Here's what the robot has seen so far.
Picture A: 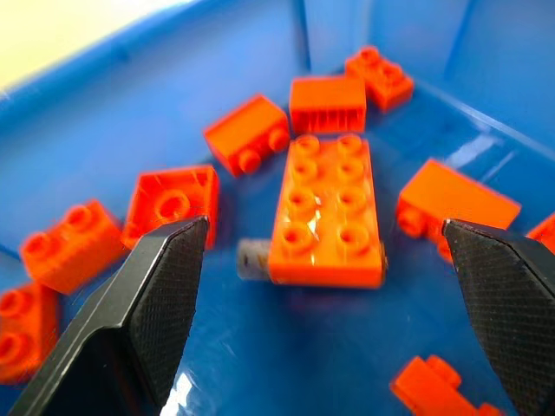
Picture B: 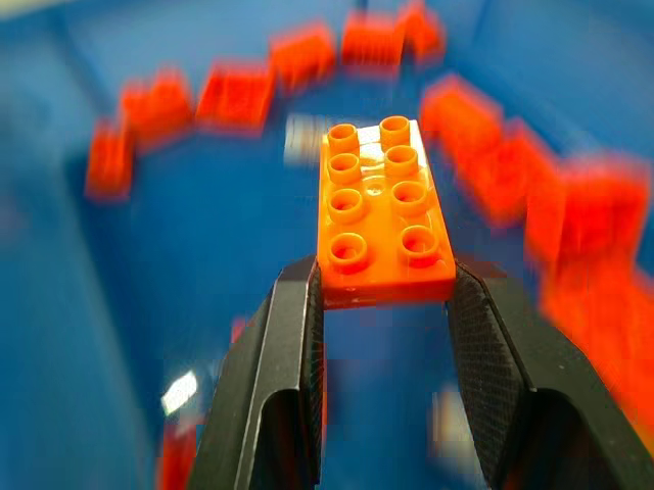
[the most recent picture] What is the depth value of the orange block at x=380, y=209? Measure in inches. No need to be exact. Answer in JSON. {"estimate_in": 4}
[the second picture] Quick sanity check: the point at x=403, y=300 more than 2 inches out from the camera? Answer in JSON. {"estimate": true}
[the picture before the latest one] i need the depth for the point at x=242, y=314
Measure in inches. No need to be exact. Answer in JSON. {"estimate_in": 5}
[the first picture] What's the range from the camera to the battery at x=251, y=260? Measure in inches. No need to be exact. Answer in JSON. {"estimate_in": 5}
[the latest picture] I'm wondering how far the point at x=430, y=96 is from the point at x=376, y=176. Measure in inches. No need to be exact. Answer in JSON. {"estimate_in": 4}
